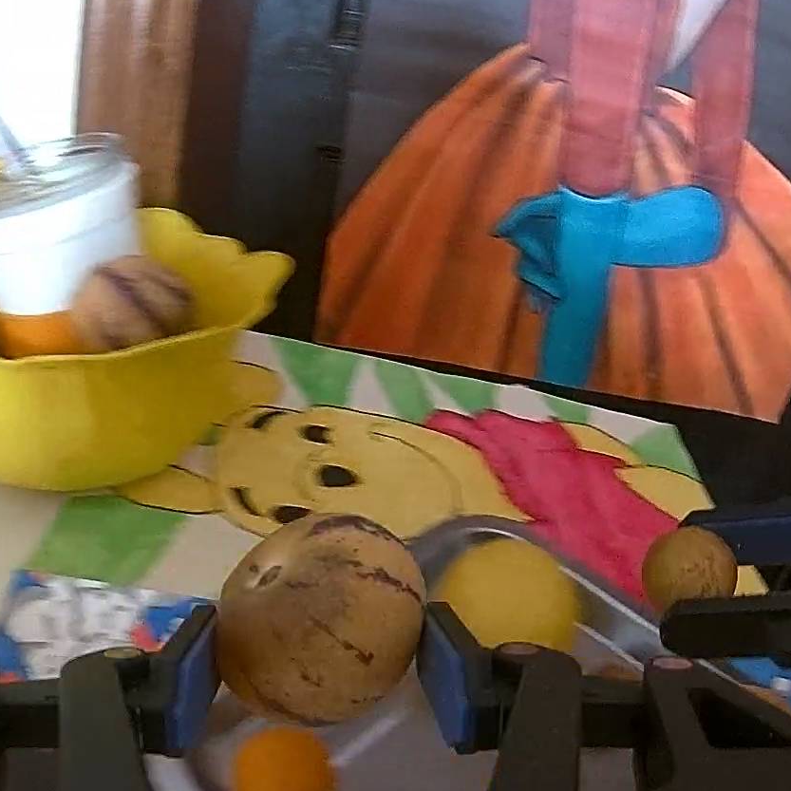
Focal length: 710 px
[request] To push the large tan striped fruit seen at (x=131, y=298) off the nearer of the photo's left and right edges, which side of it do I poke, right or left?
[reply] right
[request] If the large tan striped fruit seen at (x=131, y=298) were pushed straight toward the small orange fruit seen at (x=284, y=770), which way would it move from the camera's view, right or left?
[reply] right
